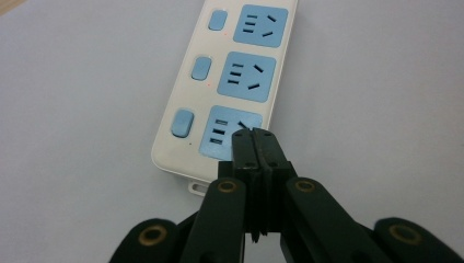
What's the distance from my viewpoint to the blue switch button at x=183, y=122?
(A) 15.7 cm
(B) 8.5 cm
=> (A)
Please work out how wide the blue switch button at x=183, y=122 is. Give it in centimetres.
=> 1.2 cm
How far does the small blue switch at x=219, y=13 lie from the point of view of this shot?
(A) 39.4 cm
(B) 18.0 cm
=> (B)
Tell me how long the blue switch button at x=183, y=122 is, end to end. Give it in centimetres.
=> 1.9 cm
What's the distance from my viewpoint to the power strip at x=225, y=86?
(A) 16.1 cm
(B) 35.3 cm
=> (A)
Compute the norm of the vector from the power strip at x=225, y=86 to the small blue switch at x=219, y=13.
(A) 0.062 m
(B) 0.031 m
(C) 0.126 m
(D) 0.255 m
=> (A)
